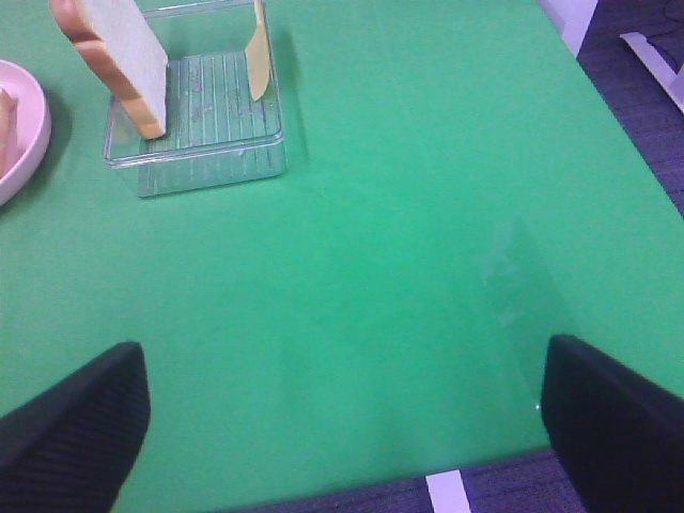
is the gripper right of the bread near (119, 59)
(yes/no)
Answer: Yes.
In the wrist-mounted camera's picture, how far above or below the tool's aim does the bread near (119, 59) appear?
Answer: In gripper coordinates, the vertical delta from the gripper's pointing axis to the bread near (119, 59) is 0.053 m up.
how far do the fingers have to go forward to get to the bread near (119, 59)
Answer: Projected onto the approach axis, the distance from the fingertips to the bread near (119, 59) comes to 0.323 m.
